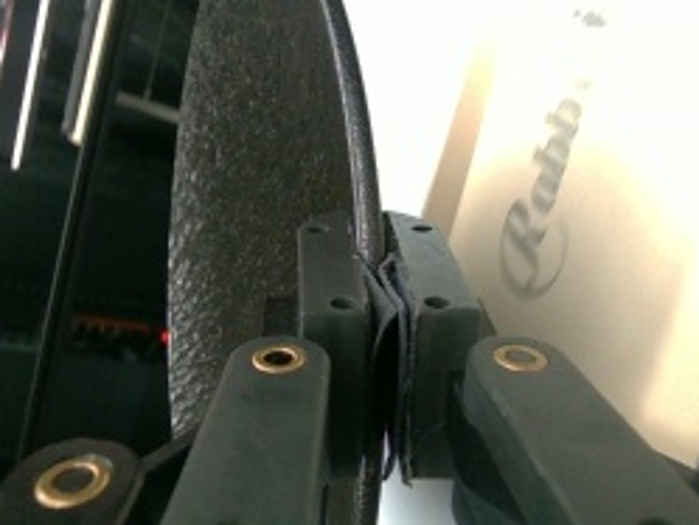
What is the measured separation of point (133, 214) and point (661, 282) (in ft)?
5.922

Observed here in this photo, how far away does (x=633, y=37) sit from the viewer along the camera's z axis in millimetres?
202

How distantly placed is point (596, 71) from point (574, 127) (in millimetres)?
19

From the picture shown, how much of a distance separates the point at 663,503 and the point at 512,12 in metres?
0.242

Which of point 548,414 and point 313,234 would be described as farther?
point 313,234

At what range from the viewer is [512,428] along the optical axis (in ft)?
0.217

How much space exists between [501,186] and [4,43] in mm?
1513

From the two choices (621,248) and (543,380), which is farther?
(621,248)

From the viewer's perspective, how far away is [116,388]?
1632 mm

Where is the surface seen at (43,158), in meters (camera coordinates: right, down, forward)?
(-0.810, -0.274, 1.588)

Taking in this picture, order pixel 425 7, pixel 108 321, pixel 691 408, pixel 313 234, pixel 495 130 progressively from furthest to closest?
pixel 108 321, pixel 425 7, pixel 495 130, pixel 691 408, pixel 313 234

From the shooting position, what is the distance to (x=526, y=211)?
22.6cm

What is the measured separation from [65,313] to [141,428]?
1.932ft

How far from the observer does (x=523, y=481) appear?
0.063m

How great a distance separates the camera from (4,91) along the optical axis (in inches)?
56.00

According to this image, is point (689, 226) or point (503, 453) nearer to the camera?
point (503, 453)

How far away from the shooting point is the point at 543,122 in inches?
8.99

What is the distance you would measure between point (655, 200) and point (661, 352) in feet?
0.146

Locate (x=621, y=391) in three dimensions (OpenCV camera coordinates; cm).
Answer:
(7.9, 3.8, 17.8)

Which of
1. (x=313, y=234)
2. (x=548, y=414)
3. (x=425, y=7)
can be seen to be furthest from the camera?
(x=425, y=7)

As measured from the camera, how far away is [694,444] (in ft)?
0.514

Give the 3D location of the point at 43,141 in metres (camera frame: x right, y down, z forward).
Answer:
(-0.805, -0.317, 1.580)

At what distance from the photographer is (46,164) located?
1.596m
